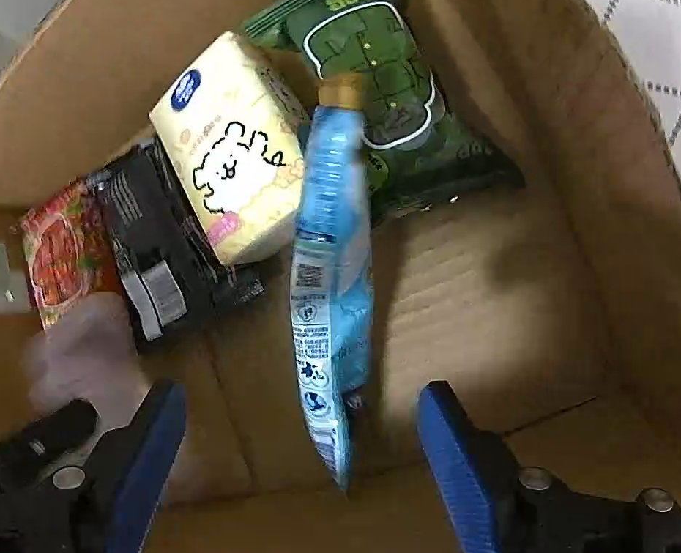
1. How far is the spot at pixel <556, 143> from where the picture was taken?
Approx. 0.15 meters
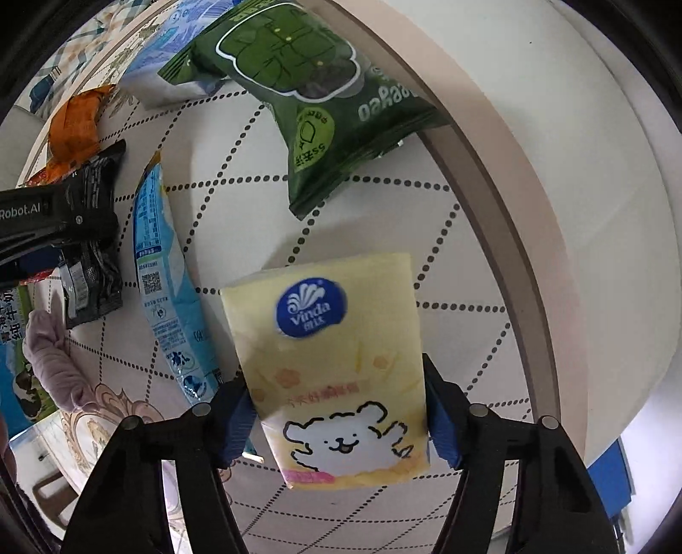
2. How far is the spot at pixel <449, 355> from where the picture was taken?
Approx. 0.10 meters
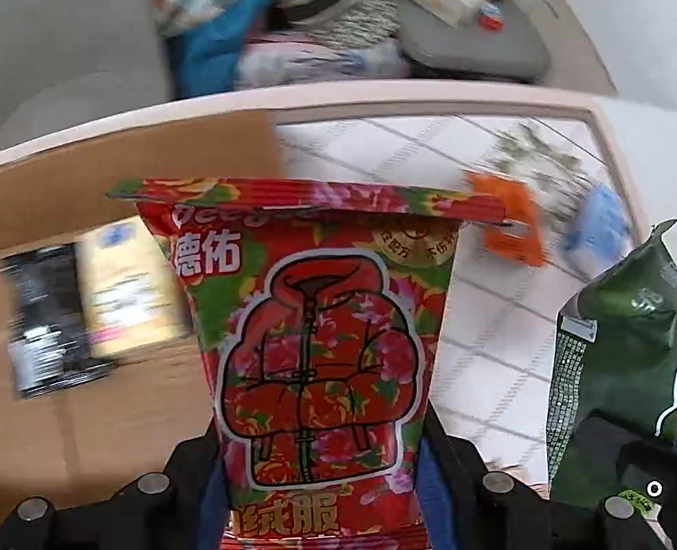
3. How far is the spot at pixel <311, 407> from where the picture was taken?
Approx. 0.10 meters
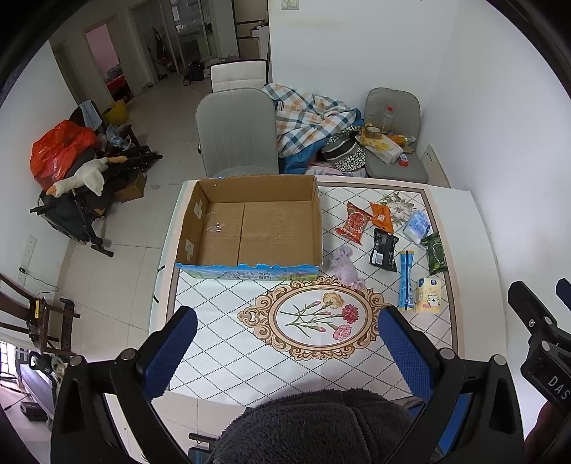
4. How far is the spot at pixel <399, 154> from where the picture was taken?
Approx. 1.06 meters
